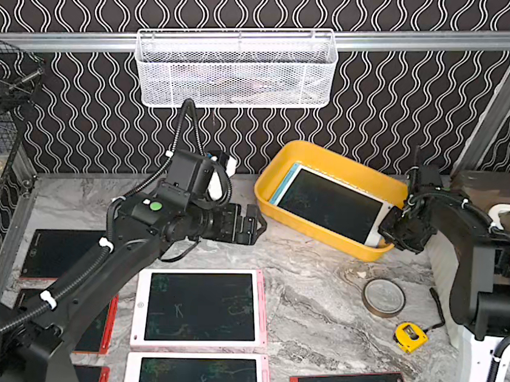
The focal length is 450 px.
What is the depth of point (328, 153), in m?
1.189
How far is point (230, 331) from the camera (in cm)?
94.4
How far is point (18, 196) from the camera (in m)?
1.229
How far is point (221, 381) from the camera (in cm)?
88.2
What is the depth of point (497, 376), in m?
0.618
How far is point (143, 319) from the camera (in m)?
0.961
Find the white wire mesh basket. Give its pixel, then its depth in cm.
(181, 68), 129.8 cm
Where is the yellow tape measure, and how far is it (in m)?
(409, 336), 0.918 m
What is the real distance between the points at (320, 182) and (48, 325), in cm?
88.9
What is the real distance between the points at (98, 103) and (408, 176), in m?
0.731
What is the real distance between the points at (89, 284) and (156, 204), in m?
0.149
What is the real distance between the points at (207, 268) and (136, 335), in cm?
22.1
